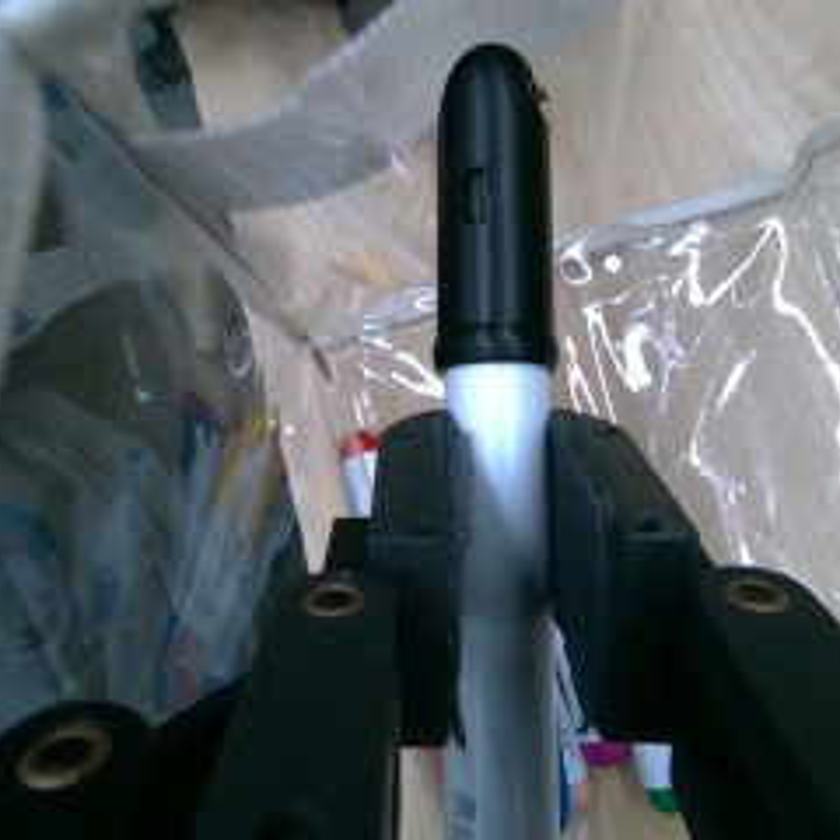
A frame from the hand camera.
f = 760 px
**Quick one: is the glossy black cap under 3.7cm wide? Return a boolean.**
true

